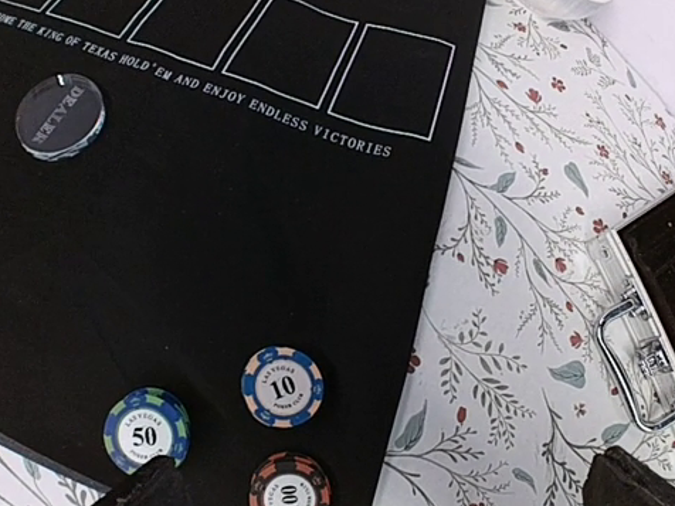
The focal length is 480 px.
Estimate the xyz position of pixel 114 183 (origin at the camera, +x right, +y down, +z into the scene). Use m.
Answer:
(-0.131, -0.039, 0.261)

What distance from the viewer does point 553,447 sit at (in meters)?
0.274

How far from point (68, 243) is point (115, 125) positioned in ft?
0.261

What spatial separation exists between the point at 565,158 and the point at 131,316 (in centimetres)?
33.7

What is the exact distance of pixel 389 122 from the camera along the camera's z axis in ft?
1.030

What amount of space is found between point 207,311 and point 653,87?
50.2 cm

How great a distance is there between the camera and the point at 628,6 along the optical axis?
1.302 ft

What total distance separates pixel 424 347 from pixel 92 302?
0.190 metres

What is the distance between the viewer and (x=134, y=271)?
249 millimetres

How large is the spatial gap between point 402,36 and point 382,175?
0.127 m

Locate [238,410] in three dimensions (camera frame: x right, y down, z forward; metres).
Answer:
(-0.052, 0.081, 0.239)

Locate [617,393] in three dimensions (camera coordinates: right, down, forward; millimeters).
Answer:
(200, 104, 298)

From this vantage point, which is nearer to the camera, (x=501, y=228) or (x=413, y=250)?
(x=413, y=250)

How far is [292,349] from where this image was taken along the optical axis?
0.256 m

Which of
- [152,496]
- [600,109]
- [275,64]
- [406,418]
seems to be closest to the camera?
[152,496]

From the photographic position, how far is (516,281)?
308 mm

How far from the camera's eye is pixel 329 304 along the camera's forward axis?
10.51 inches

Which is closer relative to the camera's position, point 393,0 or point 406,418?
point 406,418

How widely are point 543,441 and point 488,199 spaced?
0.555ft

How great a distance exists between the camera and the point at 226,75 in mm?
303

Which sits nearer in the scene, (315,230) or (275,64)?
(315,230)

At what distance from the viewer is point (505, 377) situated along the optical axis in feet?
0.926

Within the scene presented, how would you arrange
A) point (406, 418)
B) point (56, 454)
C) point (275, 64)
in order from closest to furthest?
point (56, 454), point (406, 418), point (275, 64)
